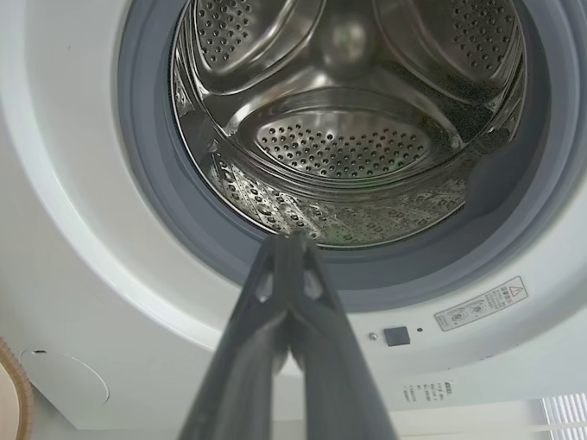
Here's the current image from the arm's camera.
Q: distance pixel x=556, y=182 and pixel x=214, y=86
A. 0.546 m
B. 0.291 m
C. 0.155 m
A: A
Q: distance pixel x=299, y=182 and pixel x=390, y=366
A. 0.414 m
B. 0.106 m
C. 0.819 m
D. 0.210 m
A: A
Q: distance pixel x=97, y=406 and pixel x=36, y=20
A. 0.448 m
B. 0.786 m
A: A
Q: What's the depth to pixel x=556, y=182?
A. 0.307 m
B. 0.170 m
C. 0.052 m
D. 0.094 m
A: A
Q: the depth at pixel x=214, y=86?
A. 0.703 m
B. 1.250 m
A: A
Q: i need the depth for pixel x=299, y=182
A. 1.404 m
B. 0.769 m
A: B
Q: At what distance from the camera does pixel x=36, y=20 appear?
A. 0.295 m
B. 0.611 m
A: A
